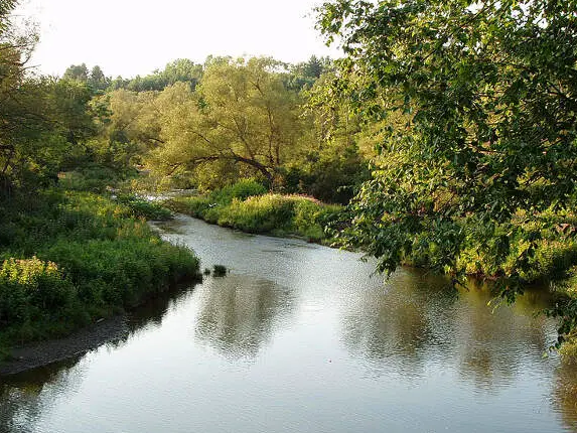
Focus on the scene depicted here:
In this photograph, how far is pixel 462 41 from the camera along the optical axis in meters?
7.13

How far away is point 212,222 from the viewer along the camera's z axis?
4025cm

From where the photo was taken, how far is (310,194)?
45.5m

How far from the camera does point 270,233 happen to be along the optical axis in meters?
37.6

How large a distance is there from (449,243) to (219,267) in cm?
2021

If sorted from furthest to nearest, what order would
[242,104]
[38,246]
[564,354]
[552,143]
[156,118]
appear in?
[156,118], [242,104], [38,246], [564,354], [552,143]

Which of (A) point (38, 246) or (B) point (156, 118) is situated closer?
(A) point (38, 246)

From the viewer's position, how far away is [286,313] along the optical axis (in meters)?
20.7

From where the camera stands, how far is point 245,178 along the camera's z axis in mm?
47268

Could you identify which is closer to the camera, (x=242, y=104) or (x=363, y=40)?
(x=363, y=40)

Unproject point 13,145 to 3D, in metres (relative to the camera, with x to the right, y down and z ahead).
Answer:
(-9.25, -2.38, 23.27)

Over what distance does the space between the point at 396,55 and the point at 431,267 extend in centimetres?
242

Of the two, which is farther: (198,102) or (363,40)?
(198,102)

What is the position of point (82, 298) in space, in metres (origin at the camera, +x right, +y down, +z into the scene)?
(-5.59, 2.23, 18.42)

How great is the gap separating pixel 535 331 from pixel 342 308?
5.99 m

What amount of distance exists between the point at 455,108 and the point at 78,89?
34.5 metres

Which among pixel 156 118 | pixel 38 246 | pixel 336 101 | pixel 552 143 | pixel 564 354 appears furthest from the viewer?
pixel 156 118

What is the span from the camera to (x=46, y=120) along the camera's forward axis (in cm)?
2382

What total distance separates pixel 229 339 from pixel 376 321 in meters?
4.44

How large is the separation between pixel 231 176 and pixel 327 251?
54.2 ft

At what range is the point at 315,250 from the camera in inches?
1279

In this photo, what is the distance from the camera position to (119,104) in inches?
2734

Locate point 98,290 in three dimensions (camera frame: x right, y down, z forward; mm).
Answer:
(-5291, 2069, 18912)
